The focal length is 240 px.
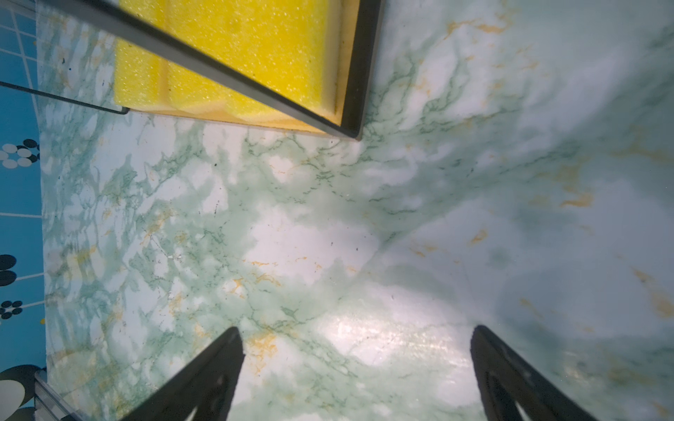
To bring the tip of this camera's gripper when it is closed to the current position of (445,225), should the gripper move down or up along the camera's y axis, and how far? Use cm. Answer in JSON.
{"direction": "up", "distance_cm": 4.1}

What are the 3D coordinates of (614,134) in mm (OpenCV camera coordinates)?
(99, -25, 89)

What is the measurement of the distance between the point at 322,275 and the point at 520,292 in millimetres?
105

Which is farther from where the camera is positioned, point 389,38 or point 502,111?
point 389,38

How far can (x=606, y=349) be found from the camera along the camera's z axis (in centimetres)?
9.1

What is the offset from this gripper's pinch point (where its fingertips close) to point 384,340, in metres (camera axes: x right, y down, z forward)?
(0.017, 0.021, 0.038)

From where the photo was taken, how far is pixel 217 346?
8.2 centimetres

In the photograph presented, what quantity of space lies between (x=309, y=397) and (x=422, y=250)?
0.406 ft

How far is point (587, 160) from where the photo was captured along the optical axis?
0.093 metres

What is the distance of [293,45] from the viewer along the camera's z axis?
120 mm

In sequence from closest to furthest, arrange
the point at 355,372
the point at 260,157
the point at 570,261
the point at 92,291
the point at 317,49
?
the point at 570,261
the point at 317,49
the point at 355,372
the point at 260,157
the point at 92,291

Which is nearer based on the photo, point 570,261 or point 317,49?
point 570,261

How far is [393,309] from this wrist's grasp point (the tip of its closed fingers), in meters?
0.042

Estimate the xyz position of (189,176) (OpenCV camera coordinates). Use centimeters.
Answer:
(-15.7, -2.5, 22.1)

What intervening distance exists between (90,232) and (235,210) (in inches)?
12.58

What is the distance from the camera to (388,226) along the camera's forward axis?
0.430 feet

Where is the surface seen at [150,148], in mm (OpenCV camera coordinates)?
(-223, -58, 254)

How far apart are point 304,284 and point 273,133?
10.3cm

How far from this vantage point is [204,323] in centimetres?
21.1

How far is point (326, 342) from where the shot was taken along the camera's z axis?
15.1 centimetres

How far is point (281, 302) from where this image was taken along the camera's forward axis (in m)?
0.168

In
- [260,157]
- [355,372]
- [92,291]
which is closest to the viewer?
[355,372]

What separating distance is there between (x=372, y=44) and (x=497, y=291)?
0.128 m

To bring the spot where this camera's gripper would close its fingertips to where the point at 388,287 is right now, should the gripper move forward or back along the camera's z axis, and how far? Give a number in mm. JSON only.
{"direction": "forward", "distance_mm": 37}

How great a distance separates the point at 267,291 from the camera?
0.572 ft

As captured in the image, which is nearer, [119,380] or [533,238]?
[533,238]

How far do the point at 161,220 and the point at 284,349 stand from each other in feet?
0.620
